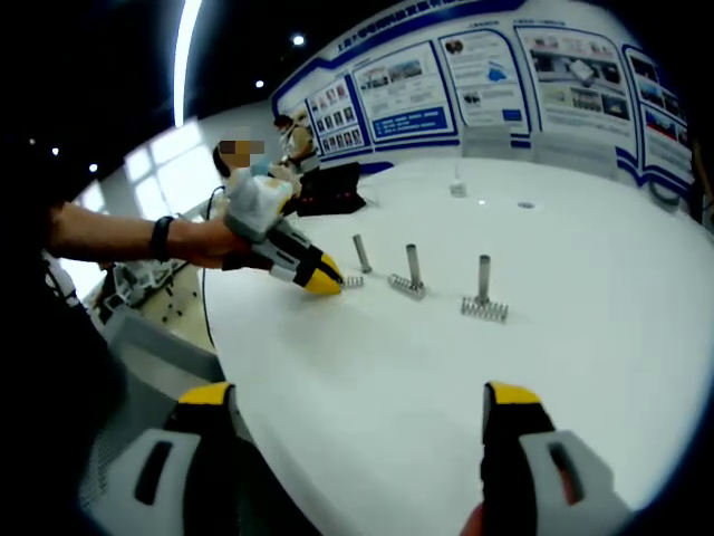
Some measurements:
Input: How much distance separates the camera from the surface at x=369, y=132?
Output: About 2.588 m
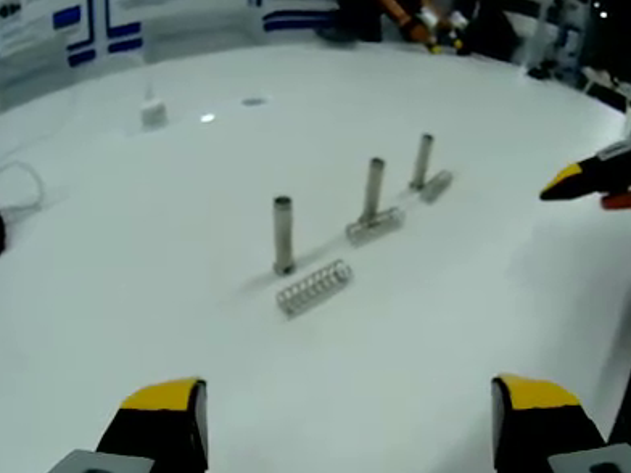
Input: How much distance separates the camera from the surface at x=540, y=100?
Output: About 0.782 m
